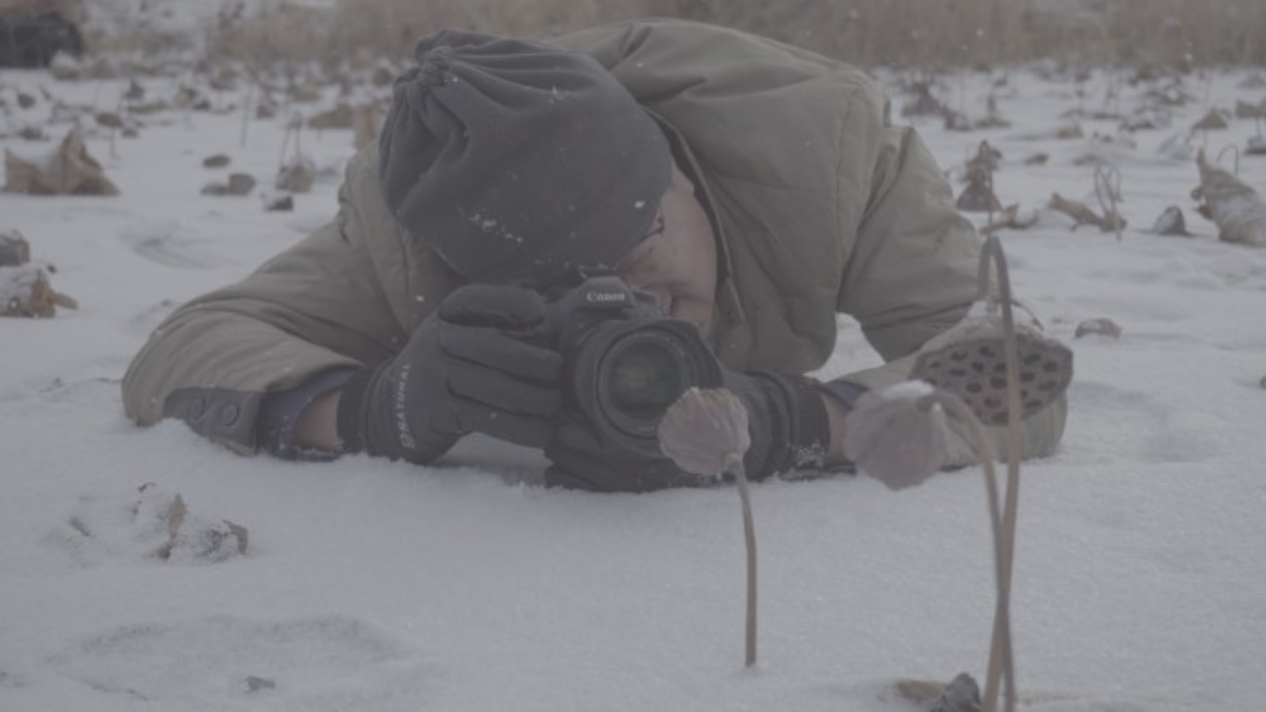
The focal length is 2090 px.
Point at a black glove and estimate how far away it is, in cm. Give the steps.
Pixel: (652, 470)
Edge pixels: (548, 470), (826, 415)
Apparent span = √((826 − 548)² + (470 − 415)²) = 283 px
Actual span ≈ 19.7 cm
Distance from the camera = focal length × actual span ÷ apparent span = 2090 × 19.7 ÷ 283 = 145.5 cm
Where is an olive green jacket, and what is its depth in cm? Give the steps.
Pixel: (761, 191)
Edge pixels: (139, 354), (946, 184)
Apparent span = √((946 − 139)² + (354 − 184)²) = 825 px
Actual span ≈ 67.8 cm
Distance from the camera = focal length × actual span ÷ apparent span = 2090 × 67.8 ÷ 825 = 171.8 cm
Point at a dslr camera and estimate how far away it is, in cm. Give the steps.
Pixel: (624, 356)
Edge pixels: (558, 283), (670, 404)
Apparent span = √((670 − 558)² + (404 − 283)²) = 165 px
Actual span ≈ 10.8 cm
Distance from the camera = focal length × actual span ÷ apparent span = 2090 × 10.8 ÷ 165 = 136.8 cm
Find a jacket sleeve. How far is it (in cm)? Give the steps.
Pixel: (922, 282)
Edge pixels: (885, 111), (1000, 455)
Apparent span = √((1000 − 885)² + (455 − 111)²) = 363 px
Actual span ≈ 29.6 cm
Distance from the camera = focal length × actual span ÷ apparent span = 2090 × 29.6 ÷ 363 = 170.4 cm
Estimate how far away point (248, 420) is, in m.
1.56
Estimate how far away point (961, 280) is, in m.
1.67
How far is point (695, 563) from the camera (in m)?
1.32
